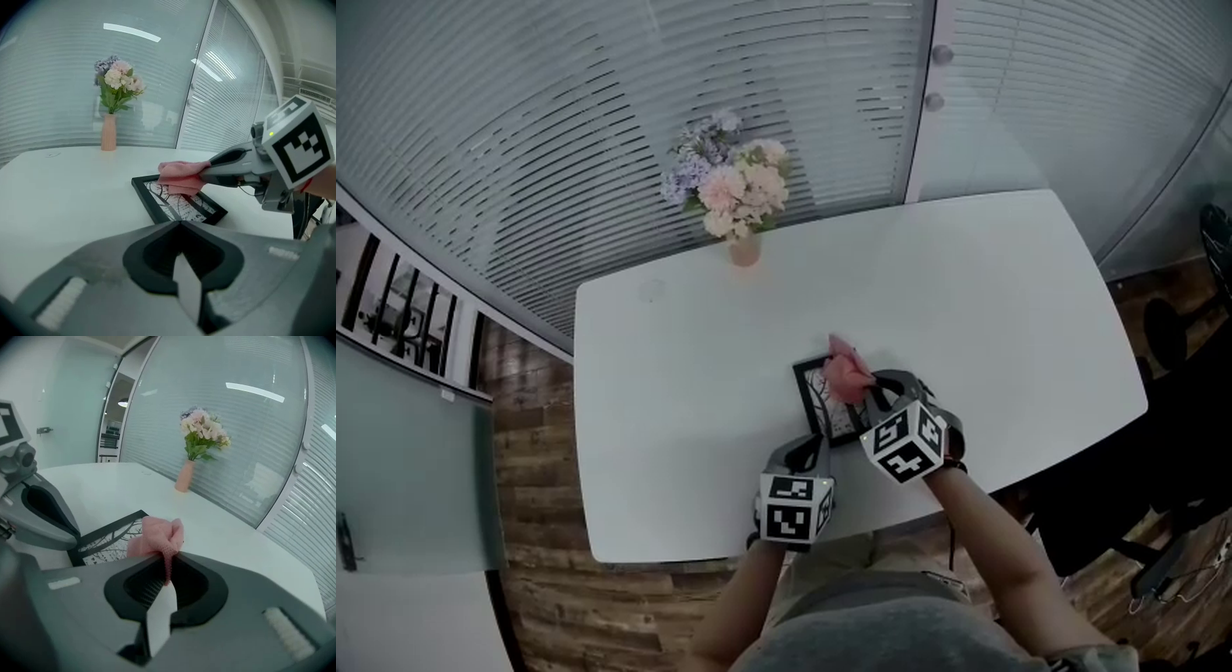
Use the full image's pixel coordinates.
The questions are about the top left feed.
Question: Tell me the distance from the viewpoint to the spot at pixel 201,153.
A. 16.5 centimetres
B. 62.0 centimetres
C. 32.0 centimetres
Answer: B.

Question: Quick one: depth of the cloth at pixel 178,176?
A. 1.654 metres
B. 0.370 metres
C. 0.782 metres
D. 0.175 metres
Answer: D.

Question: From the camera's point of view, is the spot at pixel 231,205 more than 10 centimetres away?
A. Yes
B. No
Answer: A.

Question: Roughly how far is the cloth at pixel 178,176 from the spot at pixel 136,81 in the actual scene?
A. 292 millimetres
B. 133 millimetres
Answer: A.

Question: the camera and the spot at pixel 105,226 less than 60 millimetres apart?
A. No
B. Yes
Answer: A.

